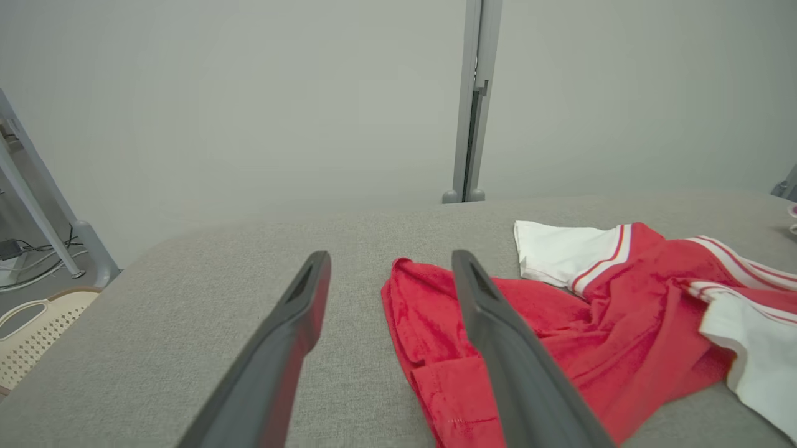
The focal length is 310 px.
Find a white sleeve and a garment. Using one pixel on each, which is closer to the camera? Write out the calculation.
White sleeve: at (560, 251), depth ≈ 34.2 cm
Garment: at (629, 349), depth ≈ 20.9 cm
Compare the depths: 20.9 < 34.2
Closer: garment
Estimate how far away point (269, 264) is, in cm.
35.6
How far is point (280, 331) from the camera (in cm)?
7.2
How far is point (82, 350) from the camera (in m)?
0.27
